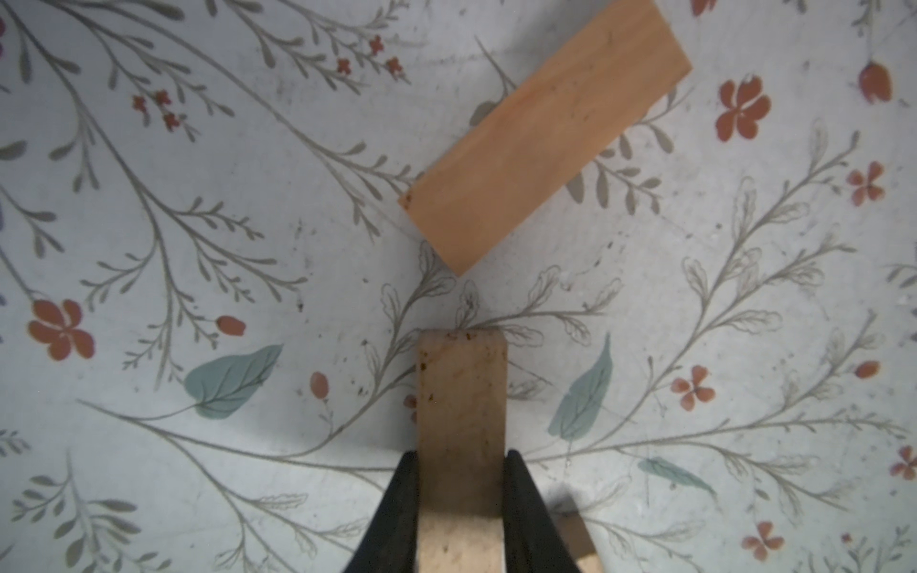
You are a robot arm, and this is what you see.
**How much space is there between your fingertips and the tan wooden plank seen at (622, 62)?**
Roughly 11 centimeters

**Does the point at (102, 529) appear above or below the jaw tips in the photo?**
Below

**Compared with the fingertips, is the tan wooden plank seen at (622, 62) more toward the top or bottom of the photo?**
Top

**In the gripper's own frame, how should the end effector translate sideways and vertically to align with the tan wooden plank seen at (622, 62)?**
Right by 4 centimeters and up by 10 centimeters

